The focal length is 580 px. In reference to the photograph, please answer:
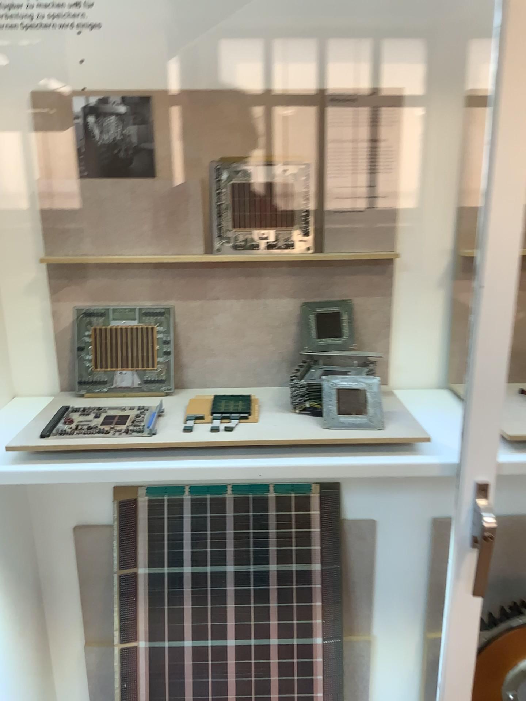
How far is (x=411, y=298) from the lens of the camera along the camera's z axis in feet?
4.06

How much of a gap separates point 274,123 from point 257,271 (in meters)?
0.29

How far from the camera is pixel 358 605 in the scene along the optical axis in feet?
4.71

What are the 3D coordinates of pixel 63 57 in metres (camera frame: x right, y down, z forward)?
(-0.38, -0.54, 1.11)

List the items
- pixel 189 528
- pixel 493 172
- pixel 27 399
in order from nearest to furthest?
pixel 493 172 → pixel 27 399 → pixel 189 528

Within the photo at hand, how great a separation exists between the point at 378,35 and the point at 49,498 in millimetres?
1220

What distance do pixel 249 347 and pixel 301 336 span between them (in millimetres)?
114

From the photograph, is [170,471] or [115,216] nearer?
[170,471]

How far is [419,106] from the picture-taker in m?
1.14

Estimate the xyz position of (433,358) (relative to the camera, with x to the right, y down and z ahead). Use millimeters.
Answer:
(381, 35, 1298)

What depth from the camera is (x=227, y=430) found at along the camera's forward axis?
3.37 ft

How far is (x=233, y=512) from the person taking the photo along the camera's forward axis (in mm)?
1355

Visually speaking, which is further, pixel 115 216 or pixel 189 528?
pixel 189 528

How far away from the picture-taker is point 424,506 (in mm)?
1391

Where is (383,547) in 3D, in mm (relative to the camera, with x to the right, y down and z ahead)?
(294, 496, 1411)

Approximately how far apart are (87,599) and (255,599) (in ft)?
1.39

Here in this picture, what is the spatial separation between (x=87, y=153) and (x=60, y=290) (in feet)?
0.92

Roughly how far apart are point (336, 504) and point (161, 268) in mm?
672

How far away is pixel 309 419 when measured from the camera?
3.53 ft

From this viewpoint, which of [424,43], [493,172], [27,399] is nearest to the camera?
[493,172]

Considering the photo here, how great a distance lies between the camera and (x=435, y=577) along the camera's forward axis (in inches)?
56.9

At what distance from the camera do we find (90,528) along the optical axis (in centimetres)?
139

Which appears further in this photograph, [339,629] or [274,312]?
[339,629]
